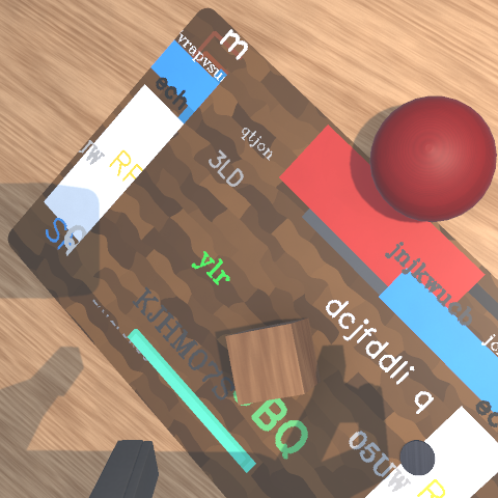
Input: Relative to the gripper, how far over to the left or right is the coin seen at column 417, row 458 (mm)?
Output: 52mm right.
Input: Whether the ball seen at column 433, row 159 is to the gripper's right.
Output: Yes.
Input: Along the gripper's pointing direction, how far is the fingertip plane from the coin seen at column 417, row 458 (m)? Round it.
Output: Approx. 0.18m.
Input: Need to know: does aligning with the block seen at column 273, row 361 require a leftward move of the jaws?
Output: Yes.
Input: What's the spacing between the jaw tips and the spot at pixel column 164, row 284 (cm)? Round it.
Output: Approx. 32cm.
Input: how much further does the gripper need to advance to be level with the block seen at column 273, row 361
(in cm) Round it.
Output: Approx. 20cm.
